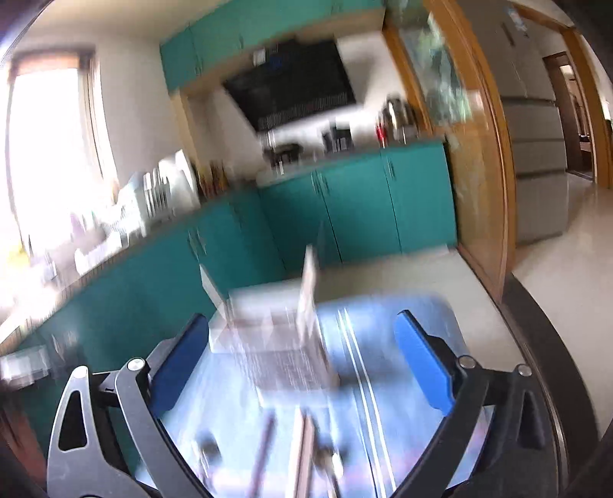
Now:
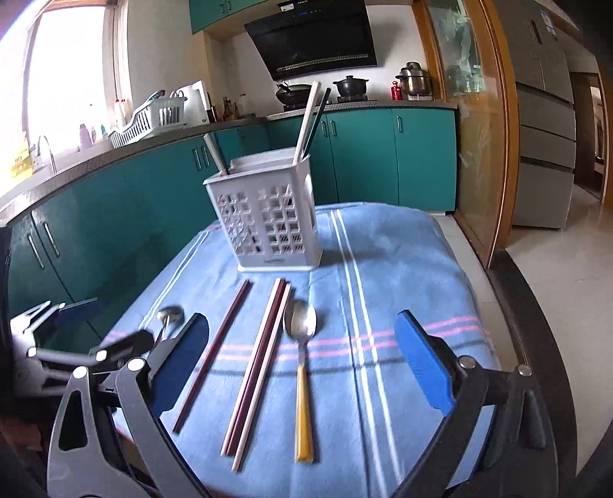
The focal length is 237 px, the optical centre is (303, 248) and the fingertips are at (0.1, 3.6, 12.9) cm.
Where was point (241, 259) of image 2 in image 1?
[261, 393]
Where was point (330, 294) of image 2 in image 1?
[350, 426]
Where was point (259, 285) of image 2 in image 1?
[283, 422]
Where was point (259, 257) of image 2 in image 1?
[278, 391]
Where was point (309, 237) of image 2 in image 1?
[324, 375]
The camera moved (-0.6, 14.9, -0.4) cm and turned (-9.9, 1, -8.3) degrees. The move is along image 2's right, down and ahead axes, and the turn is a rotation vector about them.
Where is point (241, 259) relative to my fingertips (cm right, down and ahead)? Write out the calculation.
Same point in image 1: (261, 393)
Lens distortion: too large to triangulate
Estimated depth: about 36.8 cm
Right of the camera: about -9.8 cm
Down from the camera: about 1.6 cm
From the fingertips = (right, down, depth) - fingertips = (-9.8, 1.6, 36.8) - (0.1, 3.6, 12.9) = (-9.9, -2.0, 23.9) cm
Between the fingers? no
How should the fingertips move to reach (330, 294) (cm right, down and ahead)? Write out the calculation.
Same point in image 1: (350, 426)
Lens distortion: too large to triangulate
Estimated depth: about 29.7 cm
Right of the camera = (x - centre x) * depth / focal length = (330 - 303) * 29.7 / 237 = 3.4 cm
Down from the camera = (y - centre y) * depth / focal length = (294 - 248) * 29.7 / 237 = 5.8 cm
From the fingertips = (right, down, depth) - fingertips = (3.4, 5.8, 29.7) - (0.1, 3.6, 12.9) = (3.3, 2.2, 16.8) cm
Between the fingers? no
